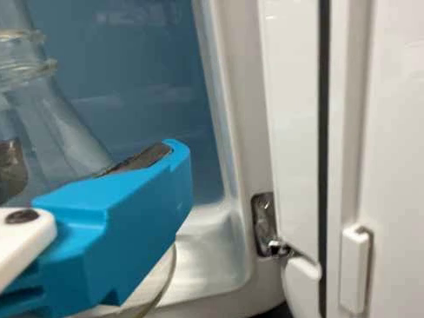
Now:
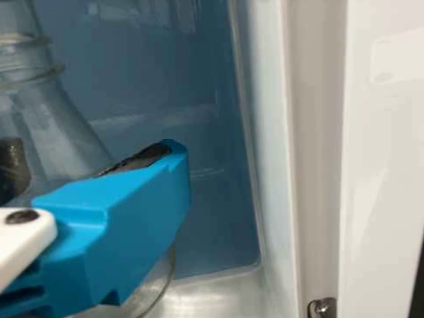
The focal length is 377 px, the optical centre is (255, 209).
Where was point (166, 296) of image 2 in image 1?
hidden
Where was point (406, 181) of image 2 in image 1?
[301, 28]
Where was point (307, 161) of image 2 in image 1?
[234, 41]
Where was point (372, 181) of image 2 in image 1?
[281, 41]
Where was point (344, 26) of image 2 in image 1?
out of view
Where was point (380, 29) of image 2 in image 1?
out of view
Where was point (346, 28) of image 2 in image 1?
out of view
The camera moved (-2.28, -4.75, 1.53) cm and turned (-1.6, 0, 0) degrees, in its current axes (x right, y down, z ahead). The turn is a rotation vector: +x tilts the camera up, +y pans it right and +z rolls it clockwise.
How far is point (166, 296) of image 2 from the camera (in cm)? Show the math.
Same point in image 1: hidden, so can't triangulate
Depth by eye ≈ 23.1 cm
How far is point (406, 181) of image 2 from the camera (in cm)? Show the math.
Same point in image 1: (301, 28)
Lens distortion: small
Without the rotation = (301, 28) rotated by (1.6, 0, 0) degrees = (302, 15)
Disparity in y = 15 − 181 = -166 px
Pixels from centre = 15 − 209 = -194 px
Depth = (focal length × move down − pixels from centre × move ahead) / disparity = (377 × (-4.75) − (-194) × 1.53) / (-166) = (-1790.75 − (-296.82)) / (-166) = -1493.93 / (-166) = 9.0 cm
